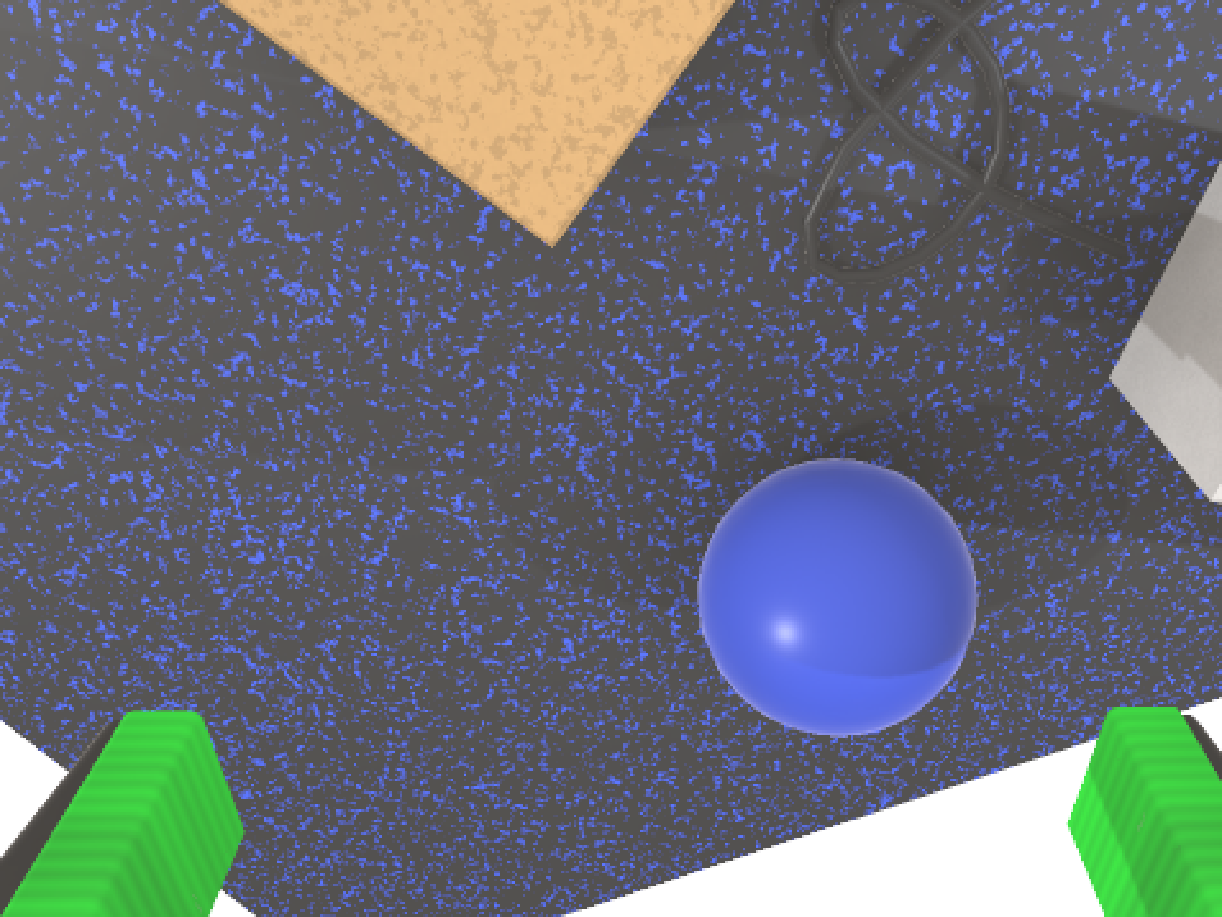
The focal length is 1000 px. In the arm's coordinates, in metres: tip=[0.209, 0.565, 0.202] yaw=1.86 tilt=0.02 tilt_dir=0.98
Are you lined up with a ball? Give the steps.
Ball: at (836, 598)
Where the gripper would land: (656, 310)
Gap right in the picture: about 0.032 m
Gap up in the picture: about -0.032 m
Picture right, in the arm's axes = (cos(yaw), sin(yaw)) = (cos(1.86), sin(1.86)) = (-0.285, 0.958)
Picture up, in the arm's axes = (-sin(yaw), cos(yaw)) = (-0.958, -0.285)
Move = gap right * picture right + gap up * picture up = 0.032 * (-0.285, 0.958) + (-0.032) * (-0.958, -0.285) = (0.022, 0.040) m
New position = tip + move = (0.209, 0.565) + (0.022, 0.040) = (0.231, 0.605) m
Length of the move = sqrt(0.022^2 + 0.040^2) = 0.046 m
Lined up (within 0.02 m)? 0.046 >= 0.02, so no
